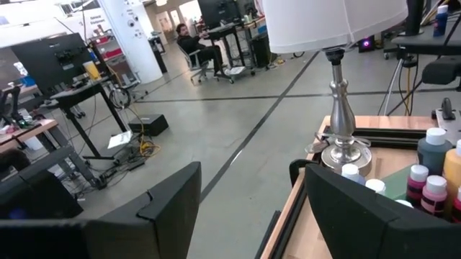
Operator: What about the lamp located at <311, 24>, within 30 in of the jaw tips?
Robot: yes
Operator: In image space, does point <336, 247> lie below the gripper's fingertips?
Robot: yes
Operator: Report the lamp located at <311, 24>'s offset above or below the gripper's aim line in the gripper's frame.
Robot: up by 3.6 in
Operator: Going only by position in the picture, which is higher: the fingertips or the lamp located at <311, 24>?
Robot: the lamp located at <311, 24>
